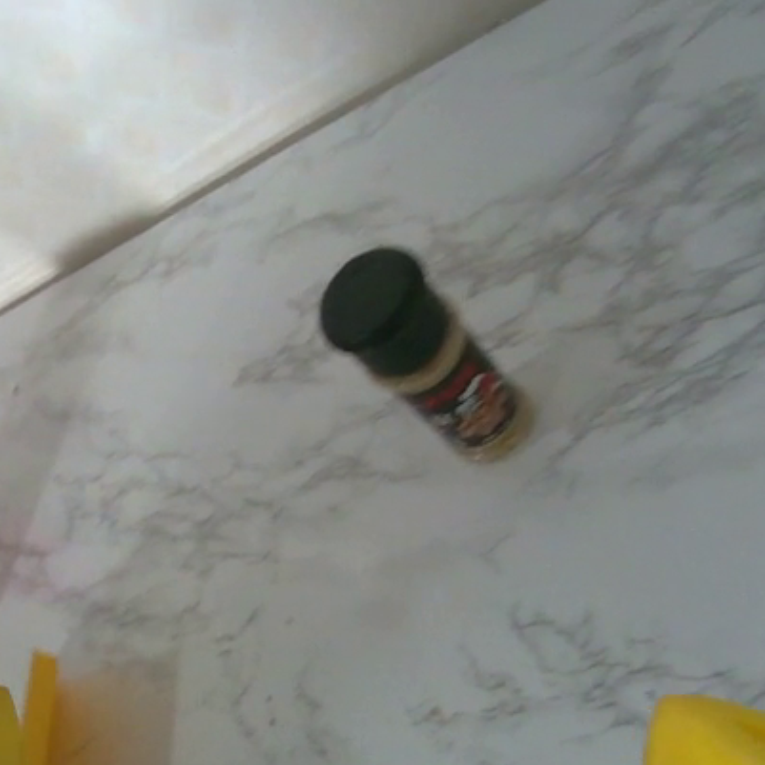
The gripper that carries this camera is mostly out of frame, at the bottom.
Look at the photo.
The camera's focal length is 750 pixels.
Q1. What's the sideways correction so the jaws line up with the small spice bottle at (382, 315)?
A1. 1.5 centimeters to the right

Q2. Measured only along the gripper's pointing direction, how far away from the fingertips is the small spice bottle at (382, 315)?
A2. 16.9 centimeters

